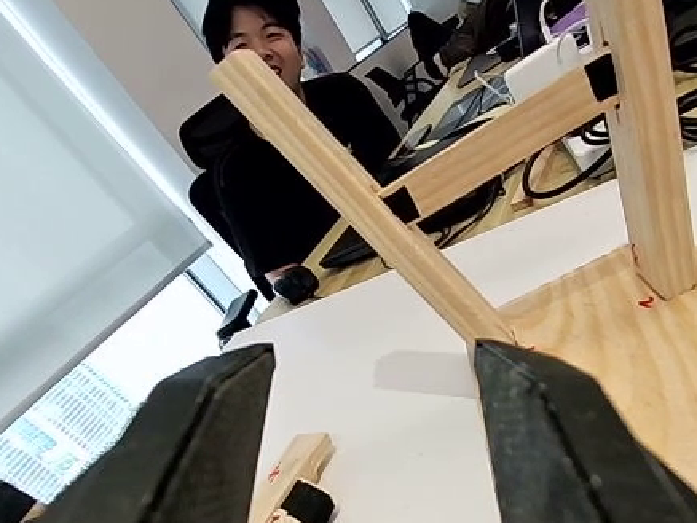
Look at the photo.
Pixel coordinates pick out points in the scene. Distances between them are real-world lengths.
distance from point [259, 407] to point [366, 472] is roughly twenty-four centimetres
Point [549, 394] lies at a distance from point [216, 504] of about five centimetres.
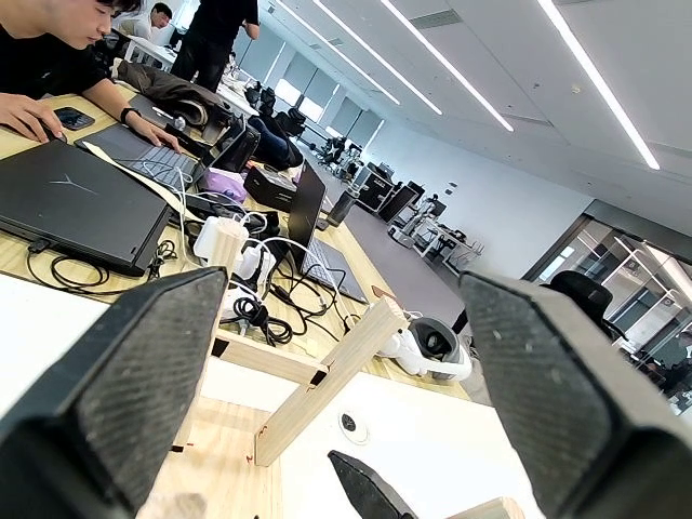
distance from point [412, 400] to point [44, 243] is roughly sixty-six centimetres
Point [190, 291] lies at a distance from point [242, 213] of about eighty-seven centimetres.
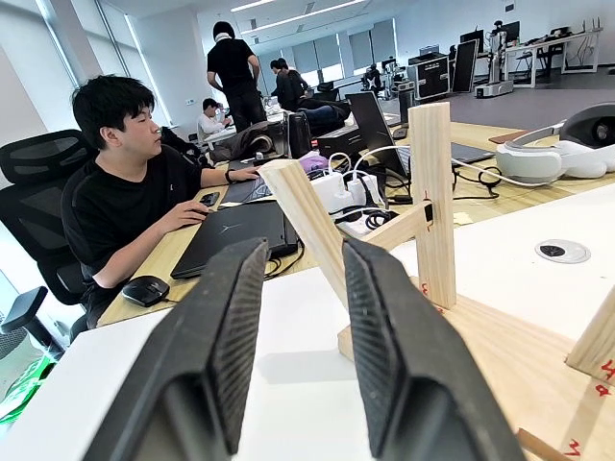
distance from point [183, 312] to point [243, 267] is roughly two centimetres
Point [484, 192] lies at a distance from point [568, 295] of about thirty-four centimetres.
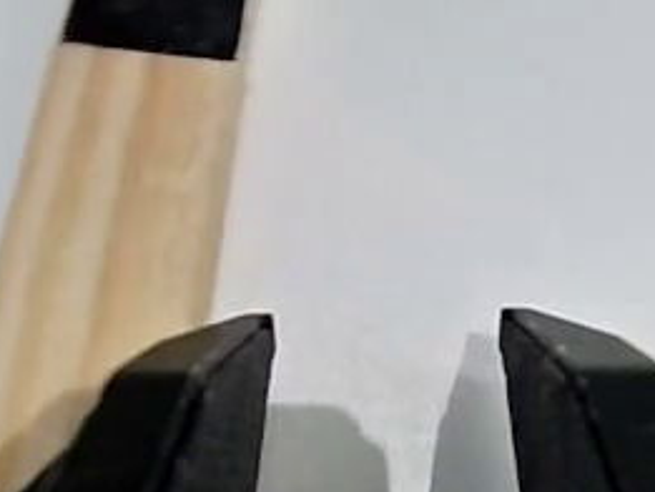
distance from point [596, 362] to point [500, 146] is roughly seven centimetres
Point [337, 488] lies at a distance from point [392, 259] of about four centimetres.
